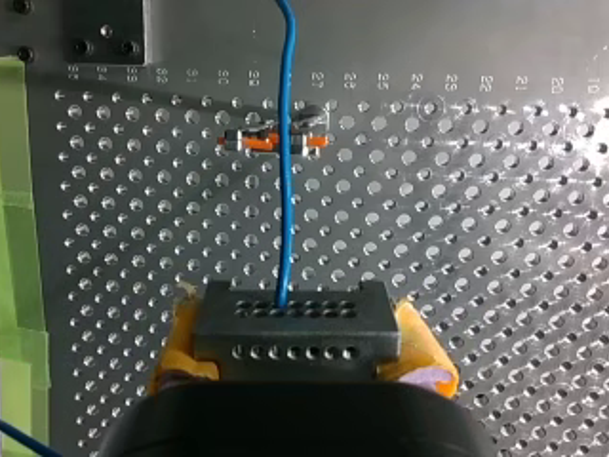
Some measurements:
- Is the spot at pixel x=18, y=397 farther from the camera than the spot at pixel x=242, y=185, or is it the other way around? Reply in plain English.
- The more distant is the spot at pixel x=18, y=397.
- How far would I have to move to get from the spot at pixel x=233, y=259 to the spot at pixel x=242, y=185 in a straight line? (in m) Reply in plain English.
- Roughly 0.052 m.
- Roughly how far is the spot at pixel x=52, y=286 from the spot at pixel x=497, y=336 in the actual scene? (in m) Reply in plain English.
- Around 0.312 m, point to point.
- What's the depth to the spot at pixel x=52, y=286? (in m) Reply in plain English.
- Approximately 0.409 m.
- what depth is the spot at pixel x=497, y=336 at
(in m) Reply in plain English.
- 0.380 m, roughly.
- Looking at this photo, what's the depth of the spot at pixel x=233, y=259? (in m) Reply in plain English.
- Depth: 0.388 m.
